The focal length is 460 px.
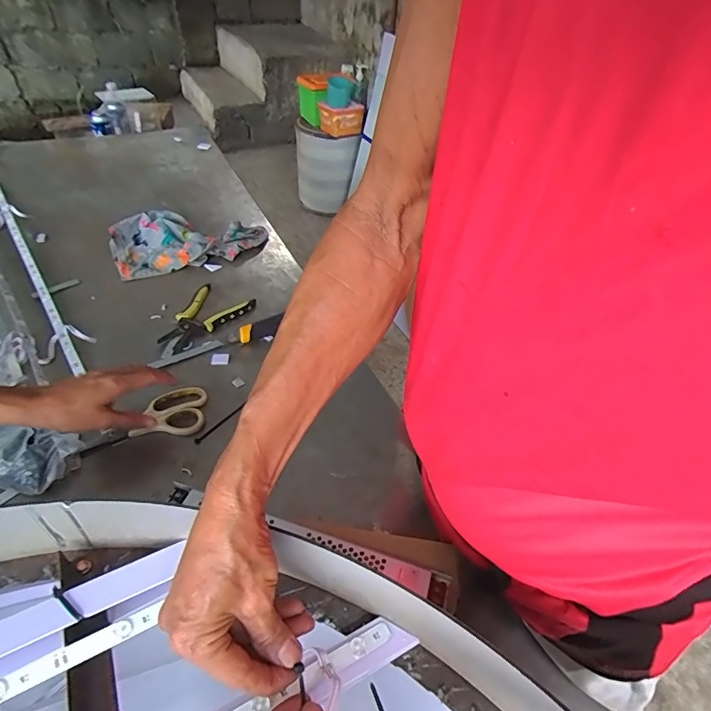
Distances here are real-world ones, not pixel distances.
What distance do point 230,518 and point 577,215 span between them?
0.256 metres

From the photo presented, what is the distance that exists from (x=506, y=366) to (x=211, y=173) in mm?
1155

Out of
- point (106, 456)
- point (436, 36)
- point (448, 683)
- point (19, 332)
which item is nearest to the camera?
point (436, 36)

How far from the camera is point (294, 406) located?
1.065ft

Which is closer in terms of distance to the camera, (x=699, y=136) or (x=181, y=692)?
(x=699, y=136)

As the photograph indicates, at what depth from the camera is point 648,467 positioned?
0.646 feet

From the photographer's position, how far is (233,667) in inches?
11.26

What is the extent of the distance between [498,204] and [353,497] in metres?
0.405

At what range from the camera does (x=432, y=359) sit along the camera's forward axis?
1.065 feet

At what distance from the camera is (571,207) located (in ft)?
0.612

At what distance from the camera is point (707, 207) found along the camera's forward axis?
0.143m

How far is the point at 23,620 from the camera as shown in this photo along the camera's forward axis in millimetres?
339

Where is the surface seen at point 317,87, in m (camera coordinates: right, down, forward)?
(-0.202, -1.410, 2.406)

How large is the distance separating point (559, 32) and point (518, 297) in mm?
108

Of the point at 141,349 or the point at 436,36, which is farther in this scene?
the point at 141,349

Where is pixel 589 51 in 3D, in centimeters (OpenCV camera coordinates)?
(8.3, -10.8, 16.3)

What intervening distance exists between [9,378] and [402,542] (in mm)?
574

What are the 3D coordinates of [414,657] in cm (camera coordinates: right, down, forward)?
(4.6, 23.4, 35.5)

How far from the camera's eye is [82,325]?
71.1 centimetres

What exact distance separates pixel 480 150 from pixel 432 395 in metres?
0.171

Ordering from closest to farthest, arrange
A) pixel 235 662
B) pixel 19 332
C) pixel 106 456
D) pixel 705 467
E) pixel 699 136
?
1. pixel 699 136
2. pixel 705 467
3. pixel 235 662
4. pixel 106 456
5. pixel 19 332

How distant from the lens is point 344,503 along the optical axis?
1.751 ft

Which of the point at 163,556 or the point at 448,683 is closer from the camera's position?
the point at 448,683
